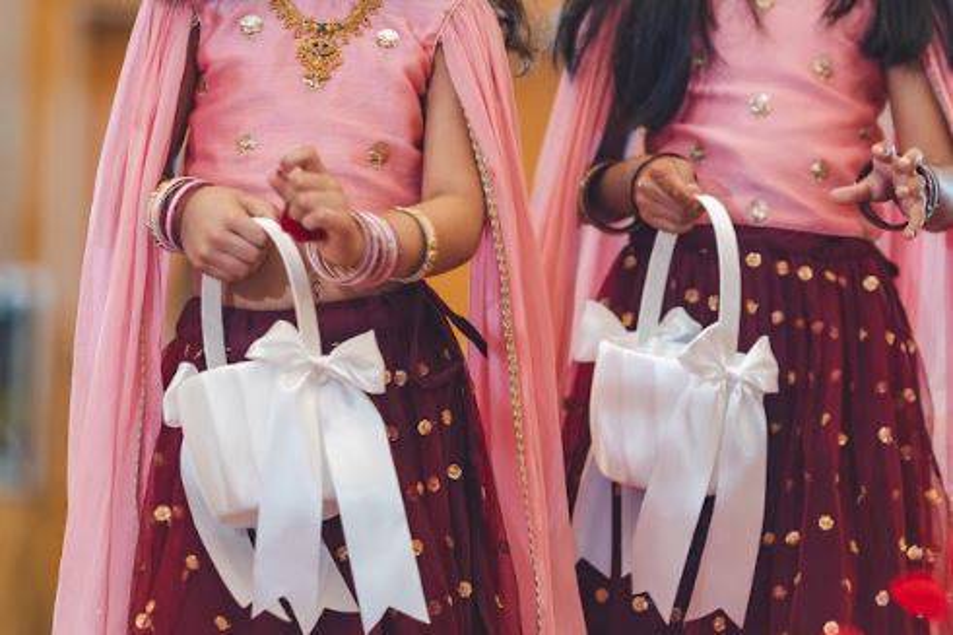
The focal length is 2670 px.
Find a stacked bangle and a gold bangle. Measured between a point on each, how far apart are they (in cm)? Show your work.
Stacked bangle: at (369, 261), depth ≈ 190.5 cm
Gold bangle: at (427, 245), depth ≈ 196.2 cm
Difference in the image plane ≈ 4.2 cm
Depth difference = 196.2 − 190.5 = 5.7 cm
Total distance = √(difference in the image plane² + depth difference²) = √(4.2² + 5.7²) = 7.1 cm
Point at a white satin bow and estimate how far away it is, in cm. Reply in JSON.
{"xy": [693, 465], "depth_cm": 211.8}
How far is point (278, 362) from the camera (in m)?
1.927
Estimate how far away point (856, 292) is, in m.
2.201
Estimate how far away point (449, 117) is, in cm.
205.2
